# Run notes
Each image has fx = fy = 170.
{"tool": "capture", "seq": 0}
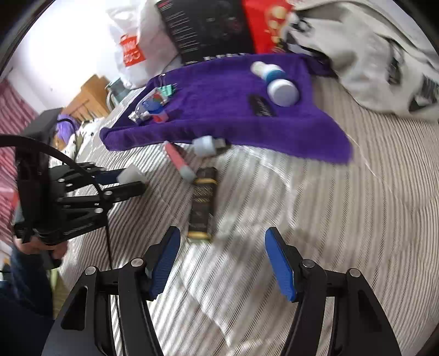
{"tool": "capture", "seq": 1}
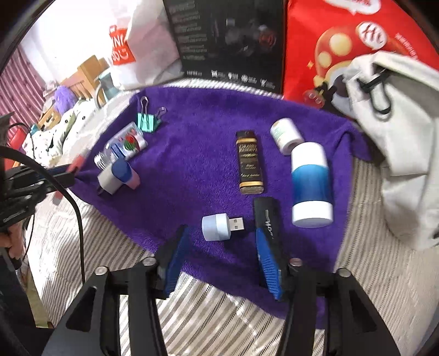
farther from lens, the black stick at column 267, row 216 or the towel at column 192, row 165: the towel
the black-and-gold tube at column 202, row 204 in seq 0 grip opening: 2 cm
